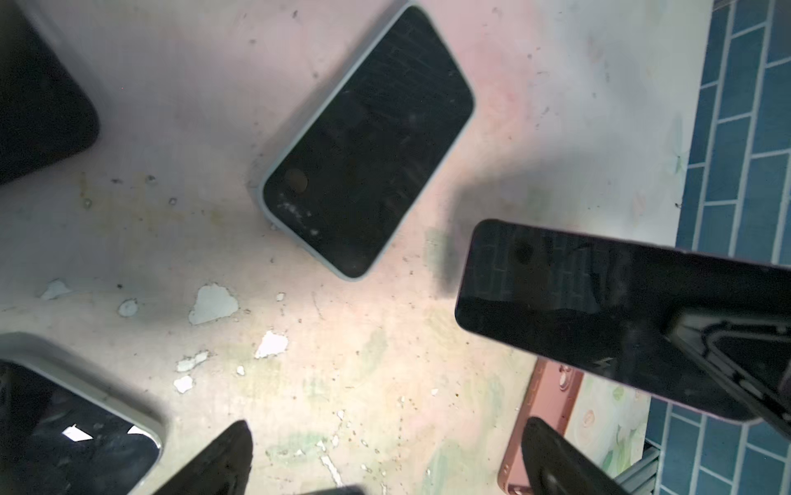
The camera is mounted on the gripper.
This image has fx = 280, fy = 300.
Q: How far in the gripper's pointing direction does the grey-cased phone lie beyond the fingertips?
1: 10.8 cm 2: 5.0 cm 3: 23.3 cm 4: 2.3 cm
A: 1
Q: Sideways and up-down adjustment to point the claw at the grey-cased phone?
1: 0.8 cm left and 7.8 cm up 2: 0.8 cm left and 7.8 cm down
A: 1
